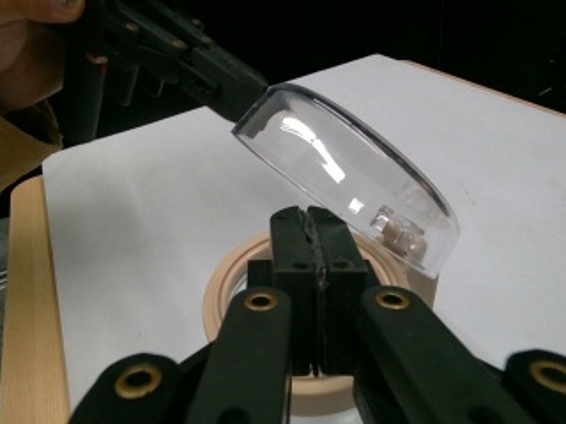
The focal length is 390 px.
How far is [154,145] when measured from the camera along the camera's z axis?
1.421ft

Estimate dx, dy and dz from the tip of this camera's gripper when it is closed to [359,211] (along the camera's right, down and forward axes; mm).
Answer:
(22, -7, 28)

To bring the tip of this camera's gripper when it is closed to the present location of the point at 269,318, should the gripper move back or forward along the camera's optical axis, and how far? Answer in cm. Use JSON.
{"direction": "back", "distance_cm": 4.7}

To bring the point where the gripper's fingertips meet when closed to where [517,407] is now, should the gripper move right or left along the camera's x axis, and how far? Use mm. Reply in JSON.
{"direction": "right", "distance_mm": 23}

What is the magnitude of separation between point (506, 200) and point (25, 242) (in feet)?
1.34

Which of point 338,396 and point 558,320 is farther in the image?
point 558,320

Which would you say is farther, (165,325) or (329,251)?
(165,325)

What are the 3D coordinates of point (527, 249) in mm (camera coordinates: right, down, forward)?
(172, 27, 274)

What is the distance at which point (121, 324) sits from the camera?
251mm

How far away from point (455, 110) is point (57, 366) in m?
0.44

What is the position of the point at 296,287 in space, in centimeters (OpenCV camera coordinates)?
(0.3, 1.5, 7.8)

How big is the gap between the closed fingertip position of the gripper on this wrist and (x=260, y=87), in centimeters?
10.1

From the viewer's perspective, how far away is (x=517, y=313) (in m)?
0.24

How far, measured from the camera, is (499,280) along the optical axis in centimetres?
25.5

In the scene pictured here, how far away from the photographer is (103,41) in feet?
0.60

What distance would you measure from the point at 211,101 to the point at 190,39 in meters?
0.04

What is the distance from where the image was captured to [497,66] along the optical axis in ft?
4.81

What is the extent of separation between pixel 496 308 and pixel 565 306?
4.0cm

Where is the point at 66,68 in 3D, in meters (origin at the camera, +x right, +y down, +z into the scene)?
(-0.130, -0.087, 0.225)

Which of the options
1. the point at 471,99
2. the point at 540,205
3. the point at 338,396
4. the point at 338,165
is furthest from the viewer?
the point at 471,99

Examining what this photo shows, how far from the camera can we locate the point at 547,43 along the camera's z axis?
1.45 meters

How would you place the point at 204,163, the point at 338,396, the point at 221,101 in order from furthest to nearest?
1. the point at 204,163
2. the point at 221,101
3. the point at 338,396

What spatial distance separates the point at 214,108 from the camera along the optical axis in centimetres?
19.1

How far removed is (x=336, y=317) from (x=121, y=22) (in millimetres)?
171

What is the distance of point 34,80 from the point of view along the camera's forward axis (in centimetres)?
24.0

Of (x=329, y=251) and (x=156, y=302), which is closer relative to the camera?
(x=329, y=251)
